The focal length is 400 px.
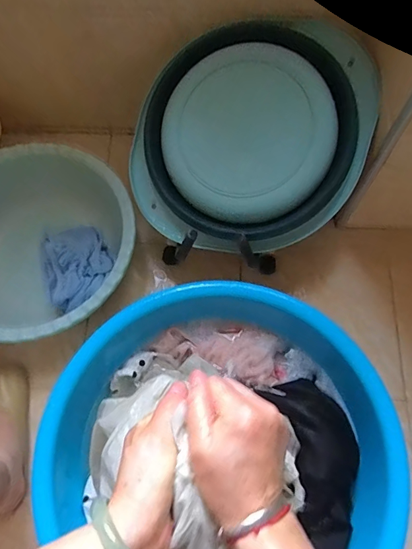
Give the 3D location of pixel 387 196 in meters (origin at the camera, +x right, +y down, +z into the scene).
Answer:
(0.326, -0.141, 0.725)

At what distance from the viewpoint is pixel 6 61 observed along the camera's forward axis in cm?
80.2

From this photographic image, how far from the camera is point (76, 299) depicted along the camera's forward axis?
2.382 ft

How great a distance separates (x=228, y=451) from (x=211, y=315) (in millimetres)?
411

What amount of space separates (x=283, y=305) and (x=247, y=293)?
0.059 m

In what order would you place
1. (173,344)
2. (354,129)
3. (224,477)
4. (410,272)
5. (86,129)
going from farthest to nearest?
1. (86,129)
2. (410,272)
3. (173,344)
4. (354,129)
5. (224,477)

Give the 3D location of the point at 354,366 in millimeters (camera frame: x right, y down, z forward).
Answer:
(215, 133, 582)

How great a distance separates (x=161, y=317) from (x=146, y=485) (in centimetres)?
40.9

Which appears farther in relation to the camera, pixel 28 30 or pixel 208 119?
pixel 28 30

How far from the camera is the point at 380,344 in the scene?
755mm

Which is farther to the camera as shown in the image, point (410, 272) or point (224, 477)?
point (410, 272)

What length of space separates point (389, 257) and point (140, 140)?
1.737 ft

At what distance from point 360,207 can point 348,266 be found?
0.397ft

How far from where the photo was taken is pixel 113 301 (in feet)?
2.688

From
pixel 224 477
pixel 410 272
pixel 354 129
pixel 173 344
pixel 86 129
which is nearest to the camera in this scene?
pixel 224 477

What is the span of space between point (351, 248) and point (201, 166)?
368 mm

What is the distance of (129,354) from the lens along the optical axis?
67.1 cm

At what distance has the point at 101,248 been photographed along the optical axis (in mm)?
795

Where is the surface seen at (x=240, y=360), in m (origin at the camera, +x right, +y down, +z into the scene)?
(0.057, 0.142, 0.664)

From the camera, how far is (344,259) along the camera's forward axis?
812 mm

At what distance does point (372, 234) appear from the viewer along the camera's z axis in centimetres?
82.4

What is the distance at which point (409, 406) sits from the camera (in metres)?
0.717

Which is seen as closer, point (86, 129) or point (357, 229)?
point (357, 229)
